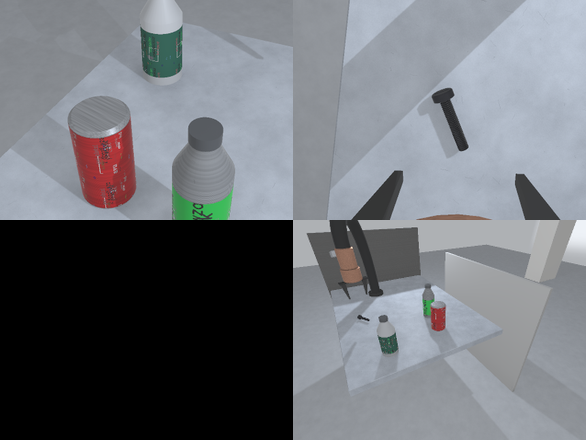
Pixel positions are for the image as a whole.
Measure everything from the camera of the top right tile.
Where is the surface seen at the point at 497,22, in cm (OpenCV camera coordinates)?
(5.8, -8.7, 26.6)

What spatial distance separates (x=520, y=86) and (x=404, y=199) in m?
0.19

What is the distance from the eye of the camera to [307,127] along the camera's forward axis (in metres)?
1.02

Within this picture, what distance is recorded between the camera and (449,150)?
31.2 centimetres

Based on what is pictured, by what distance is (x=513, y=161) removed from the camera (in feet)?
1.02

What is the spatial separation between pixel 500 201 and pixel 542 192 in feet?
0.17

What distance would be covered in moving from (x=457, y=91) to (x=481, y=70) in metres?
0.03

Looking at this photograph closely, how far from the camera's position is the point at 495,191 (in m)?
0.33

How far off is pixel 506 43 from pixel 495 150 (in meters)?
0.12

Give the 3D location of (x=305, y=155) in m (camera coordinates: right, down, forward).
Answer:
(-0.487, 0.164, 1.051)

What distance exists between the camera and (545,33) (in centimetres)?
26.6

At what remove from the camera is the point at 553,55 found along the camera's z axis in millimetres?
272

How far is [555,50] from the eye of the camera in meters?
0.27

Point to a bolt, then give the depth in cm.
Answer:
(451, 116), 28.2 cm

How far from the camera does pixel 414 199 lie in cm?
33.4
